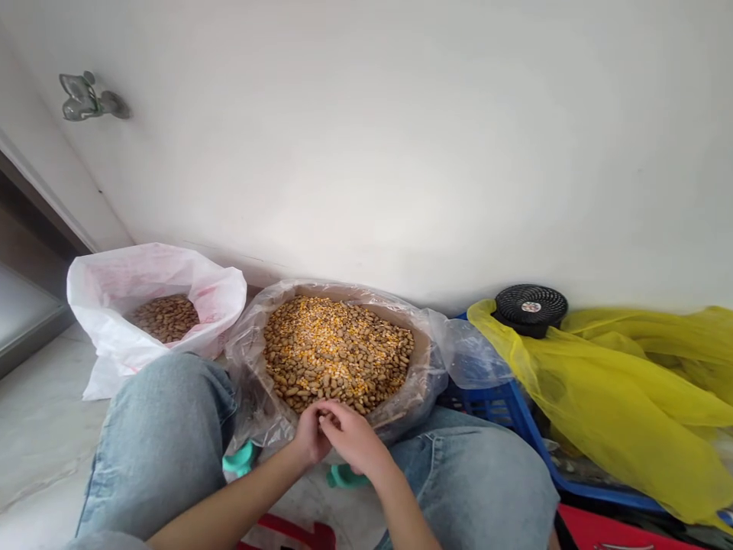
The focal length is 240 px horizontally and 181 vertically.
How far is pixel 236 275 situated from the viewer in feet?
2.039

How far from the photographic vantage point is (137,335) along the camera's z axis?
0.351 m

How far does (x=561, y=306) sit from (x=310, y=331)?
2.068 ft

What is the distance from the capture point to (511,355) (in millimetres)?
559

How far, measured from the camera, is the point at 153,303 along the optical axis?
692 mm

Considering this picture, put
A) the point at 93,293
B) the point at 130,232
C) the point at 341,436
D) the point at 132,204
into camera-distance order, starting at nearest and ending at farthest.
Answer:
1. the point at 341,436
2. the point at 93,293
3. the point at 132,204
4. the point at 130,232

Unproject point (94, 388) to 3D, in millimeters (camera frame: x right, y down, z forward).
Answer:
(-709, 398, 513)

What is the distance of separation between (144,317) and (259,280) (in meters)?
0.396

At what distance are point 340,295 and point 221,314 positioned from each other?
351 millimetres

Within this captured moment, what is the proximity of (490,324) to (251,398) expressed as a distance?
581 mm

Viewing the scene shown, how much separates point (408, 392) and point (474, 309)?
0.308 m

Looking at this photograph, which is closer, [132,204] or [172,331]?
[132,204]

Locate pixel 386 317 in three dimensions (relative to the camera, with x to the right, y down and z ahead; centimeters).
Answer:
(5.7, 18.3, 80.1)

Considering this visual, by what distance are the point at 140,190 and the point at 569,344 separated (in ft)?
3.753

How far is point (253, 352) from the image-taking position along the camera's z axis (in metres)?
0.494

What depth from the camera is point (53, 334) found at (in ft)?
1.804

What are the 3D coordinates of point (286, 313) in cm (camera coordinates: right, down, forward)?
(-24.7, 15.7, 70.2)

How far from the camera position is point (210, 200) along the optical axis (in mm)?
543

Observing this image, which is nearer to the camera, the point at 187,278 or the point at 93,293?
the point at 93,293

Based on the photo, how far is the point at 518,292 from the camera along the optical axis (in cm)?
70.6

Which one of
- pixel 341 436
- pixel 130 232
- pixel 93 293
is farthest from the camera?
pixel 130 232

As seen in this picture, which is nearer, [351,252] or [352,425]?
[352,425]

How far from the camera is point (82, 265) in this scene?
1.271ft
